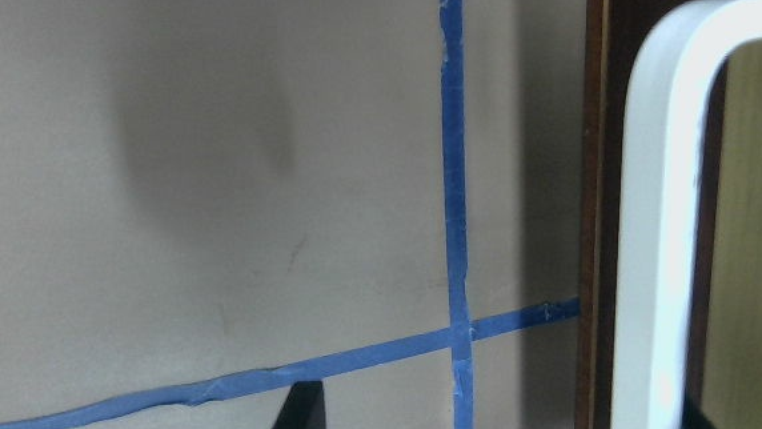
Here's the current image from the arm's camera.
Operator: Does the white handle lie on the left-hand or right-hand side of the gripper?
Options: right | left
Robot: right
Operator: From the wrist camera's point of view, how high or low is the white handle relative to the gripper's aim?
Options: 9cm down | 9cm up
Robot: 9cm up
